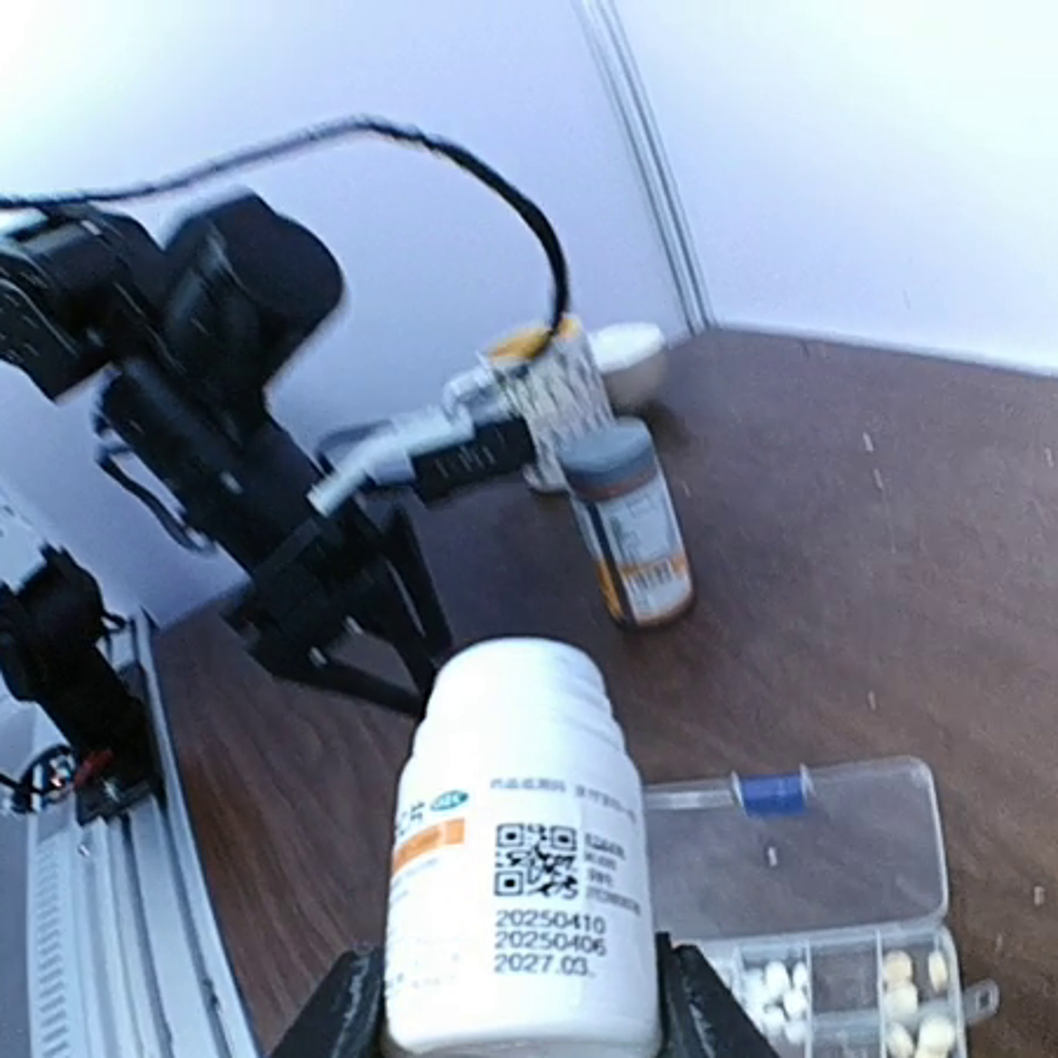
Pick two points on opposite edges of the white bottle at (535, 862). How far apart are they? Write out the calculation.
True span ≈ 3.0 cm
Edge pixels: (392, 862), (646, 862)
Span in pixels = 646 - 392 = 254 px
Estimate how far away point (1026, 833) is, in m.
0.25
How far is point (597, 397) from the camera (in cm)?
61.8
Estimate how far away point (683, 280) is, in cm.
92.1
